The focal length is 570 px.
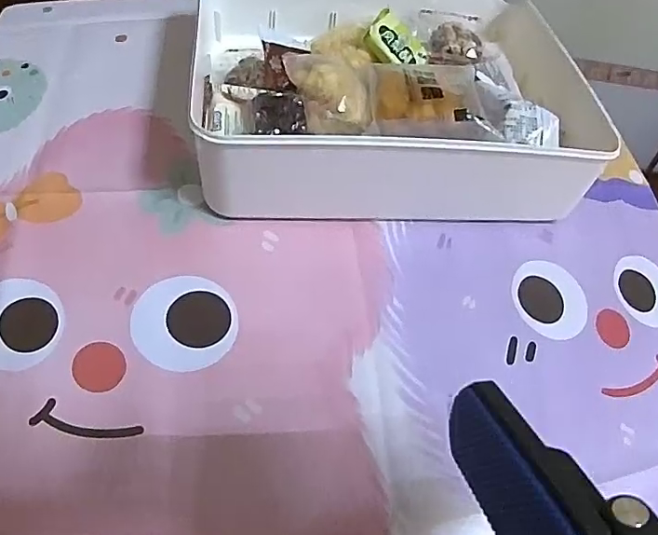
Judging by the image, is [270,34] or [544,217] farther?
[270,34]

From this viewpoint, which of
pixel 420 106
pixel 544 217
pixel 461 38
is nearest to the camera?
pixel 420 106

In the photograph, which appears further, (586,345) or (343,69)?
(343,69)

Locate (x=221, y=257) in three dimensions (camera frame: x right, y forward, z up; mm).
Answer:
(-73, 385, 6)

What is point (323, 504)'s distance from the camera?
304 millimetres

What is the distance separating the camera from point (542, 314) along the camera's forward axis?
39.8 centimetres

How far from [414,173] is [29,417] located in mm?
284

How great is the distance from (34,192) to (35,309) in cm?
10.6

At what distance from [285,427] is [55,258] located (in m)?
0.194

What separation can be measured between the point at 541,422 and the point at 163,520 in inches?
9.47

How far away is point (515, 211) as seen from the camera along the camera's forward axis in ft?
1.388

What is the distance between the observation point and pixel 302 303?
375 millimetres

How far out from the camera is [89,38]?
50.6 cm

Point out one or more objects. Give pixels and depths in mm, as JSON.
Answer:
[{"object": "snack packets", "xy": [380, 91], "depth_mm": 427}, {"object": "white bin", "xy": [394, 180], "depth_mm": 369}, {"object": "table", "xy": [170, 525], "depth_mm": 282}]

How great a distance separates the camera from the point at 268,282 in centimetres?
37.9

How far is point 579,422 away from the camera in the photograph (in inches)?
13.95

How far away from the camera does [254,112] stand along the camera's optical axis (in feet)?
1.305

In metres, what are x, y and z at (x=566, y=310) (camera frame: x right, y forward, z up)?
(0.180, 0.404, -0.034)
